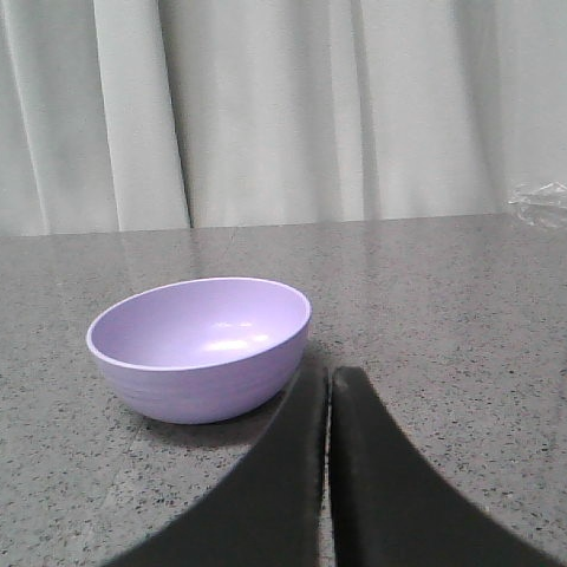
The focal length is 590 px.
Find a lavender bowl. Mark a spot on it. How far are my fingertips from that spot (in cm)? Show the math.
Where the fingertips would meet: at (332, 411), depth ≈ 12.0 cm
Lavender bowl: at (196, 351), depth ≈ 40.6 cm
Forward = object depth - fingertip depth = 40.6 - 12.0 = 28.6 cm
Right of the fingertips ≈ -9.3 cm
Down from the fingertips ≈ 3.0 cm
Distance = √(forward² + right² + down²) = √(28.6² + (-9.3)² + 3.0²) = 30.2 cm
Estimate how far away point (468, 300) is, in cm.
51.6
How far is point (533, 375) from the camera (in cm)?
39.2
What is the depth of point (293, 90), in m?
0.75
